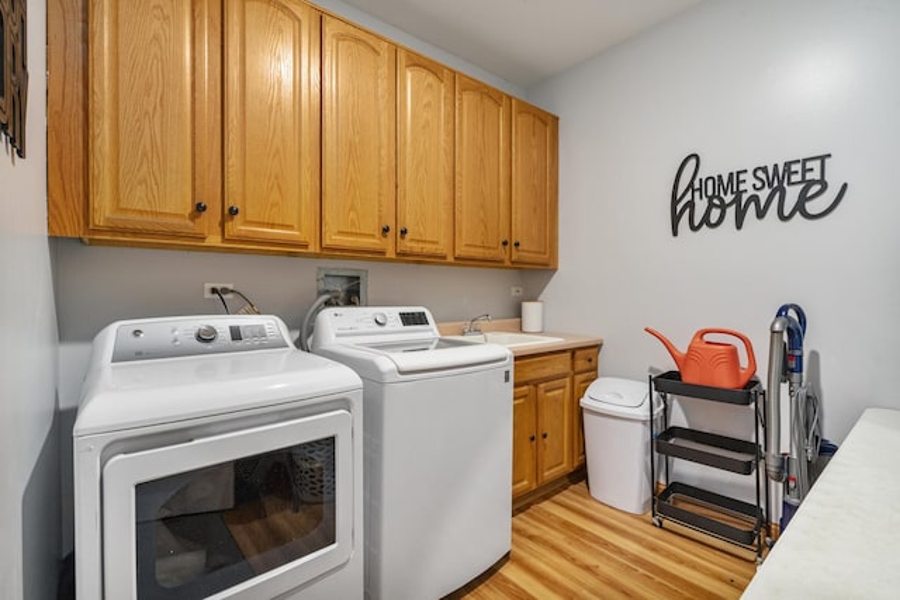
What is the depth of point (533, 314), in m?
2.979
